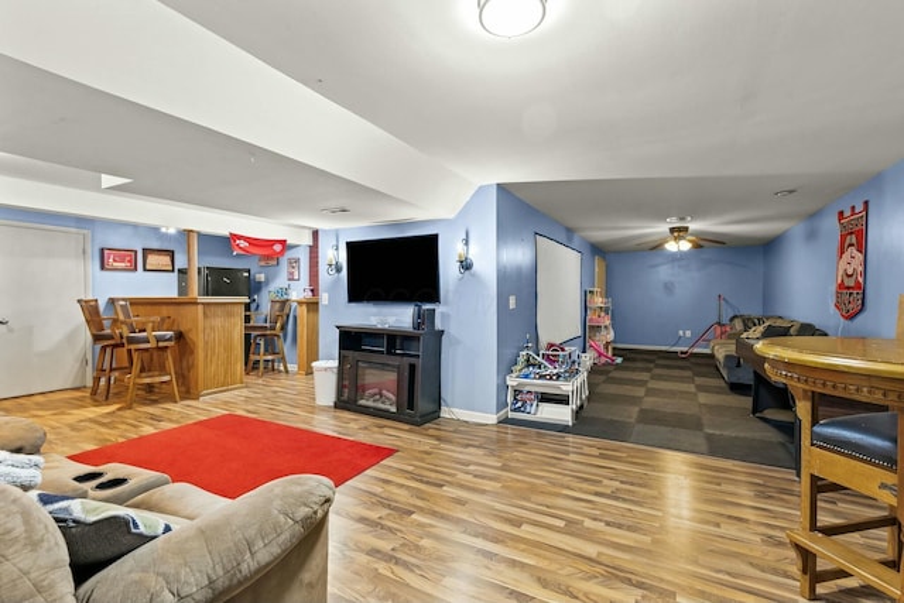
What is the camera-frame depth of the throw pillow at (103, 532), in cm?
88.8
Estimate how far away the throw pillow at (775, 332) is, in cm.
469.1
